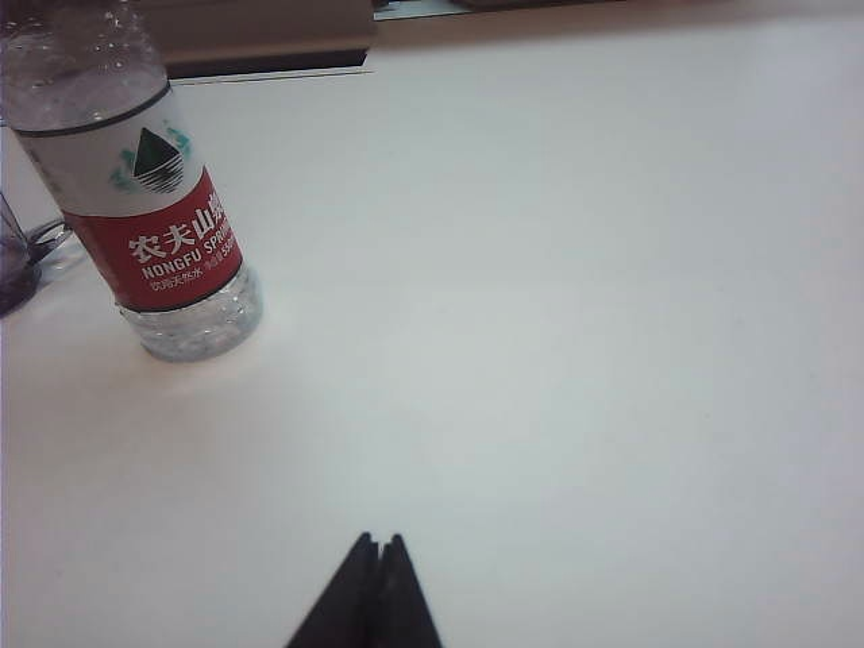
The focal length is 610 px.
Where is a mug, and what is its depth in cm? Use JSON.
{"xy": [22, 249], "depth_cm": 36.4}
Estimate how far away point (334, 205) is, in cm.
41.5
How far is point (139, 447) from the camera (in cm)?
27.7
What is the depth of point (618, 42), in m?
0.58
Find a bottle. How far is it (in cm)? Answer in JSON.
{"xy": [91, 111], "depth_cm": 22.7}
